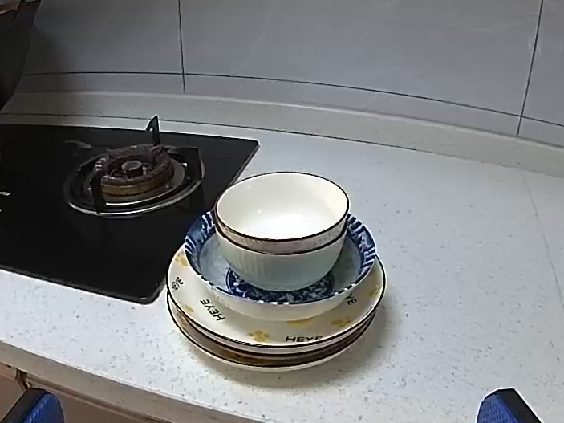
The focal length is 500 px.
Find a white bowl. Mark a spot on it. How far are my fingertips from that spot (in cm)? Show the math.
Where the fingertips would meet: at (268, 387), depth: about 12.9 cm
White bowl: at (277, 213), depth: about 42.1 cm
Ahead = object depth - fingertip depth = 42.1 - 12.9 = 29.2 cm
Right of the fingertips: about 1.0 cm
Down from the fingertips: about -6.8 cm
Distance = sqrt(ahead^2 + right^2 + down^2) = sqrt(29.2^2 + 1.0^2 + (-6.8)^2) = 30.0 cm
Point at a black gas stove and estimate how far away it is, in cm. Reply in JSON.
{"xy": [94, 209], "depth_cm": 61.7}
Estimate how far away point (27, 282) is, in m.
0.513
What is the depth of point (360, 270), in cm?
41.4
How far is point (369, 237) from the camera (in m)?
0.440
